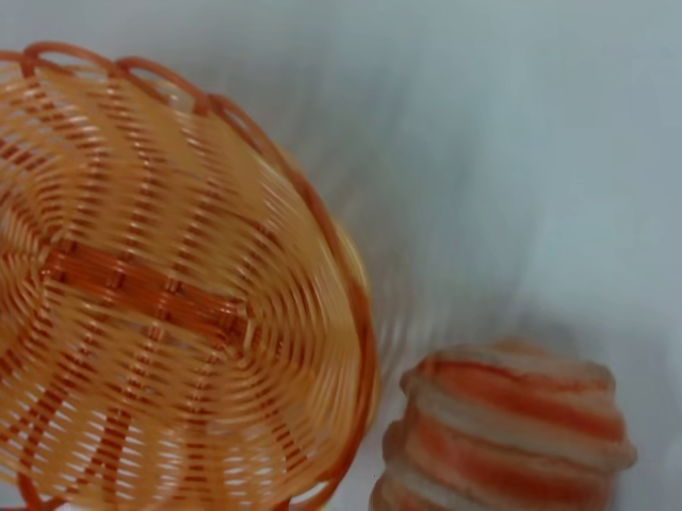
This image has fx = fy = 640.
The spot at pixel (562,243) sits 7.3 inches from the camera.
The spot at pixel (324,87) sits 8.2 inches from the camera.
The actual distance between the spot at pixel (413,244) and the spot at pixel (562,243) is close to 1.7 inches.
In camera coordinates, the spot at pixel (577,289) has a depth of 7.3 inches.
The distance from the spot at pixel (53,120) to the spot at pixel (577,289) is 6.7 inches.
The distance separating the spot at pixel (411,357) and the spot at pixel (324,87) is roughly 3.6 inches.
From the lens, the spot at pixel (242,159) is about 7.3 inches away.
The z-distance from the camera to the spot at pixel (411,357) is 7.8 inches.
